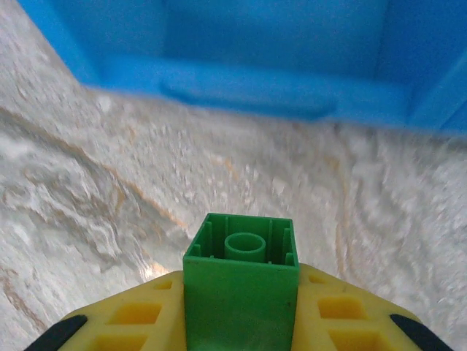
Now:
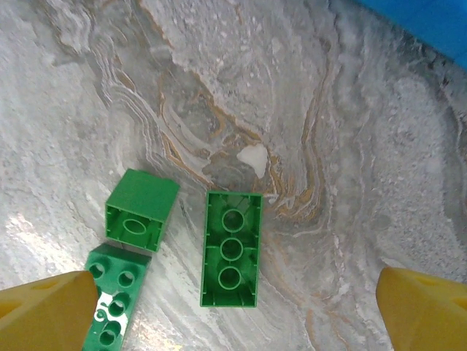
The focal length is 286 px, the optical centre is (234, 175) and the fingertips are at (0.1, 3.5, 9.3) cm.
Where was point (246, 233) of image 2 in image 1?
out of view
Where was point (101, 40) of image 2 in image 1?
[126, 240]
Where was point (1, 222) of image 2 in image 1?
out of view
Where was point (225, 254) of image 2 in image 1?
out of view
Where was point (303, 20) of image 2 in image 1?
[298, 146]
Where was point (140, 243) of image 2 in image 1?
out of view
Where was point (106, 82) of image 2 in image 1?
[143, 273]
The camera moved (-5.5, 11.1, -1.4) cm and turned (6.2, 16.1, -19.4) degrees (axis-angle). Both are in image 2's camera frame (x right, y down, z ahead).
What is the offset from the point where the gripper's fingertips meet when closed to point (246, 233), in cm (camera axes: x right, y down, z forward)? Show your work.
Match in image 1: out of view, so can't triangulate
Depth by eye: about 16.8 cm
Right of the camera = (x - centre x) * depth / focal length = (246 - 234) * 16.8 / 286 = 0.7 cm
Down from the camera = (y - centre y) * depth / focal length = (233 - 175) * 16.8 / 286 = 3.4 cm
From the fingertips = (right, down, depth) - fingertips = (0.7, 3.4, 16.8) - (0.1, 3.5, 9.3) = (0.6, -0.1, 7.5) cm
Between the fingers? no
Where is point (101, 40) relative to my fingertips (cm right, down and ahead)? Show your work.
Match in image 1: (126, 240)
Lens distortion: small
Corrected for the turn = (126, 240) rotated by (-6.2, -16.1, 19.4) degrees = (-9, 224)
Shift in y = 224 - 40 = 184 px
Pixels from centre = 224 - 175 = 49 px
Depth = (focal length * move down - pixels from centre * move ahead) / shift = (286 * 11.1 - 49 * (-1.4)) / 184 = (3174.6 - (-68.6)) / 184 = 3243.2 / 184 = 17.6 cm
Right of the camera = (x - centre x) * depth / focal length = (101 - 234) * 17.6 / 286 = -8.2 cm
Down from the camera = (y - centre y) * depth / focal length = (40 - 175) * 17.6 / 286 = -8.3 cm
From the fingertips = (right, down, depth) - fingertips = (-8.2, -8.3, 17.6) - (0.1, 3.5, 9.3) = (-8.3, -11.8, 8.3) cm
Between the fingers? no
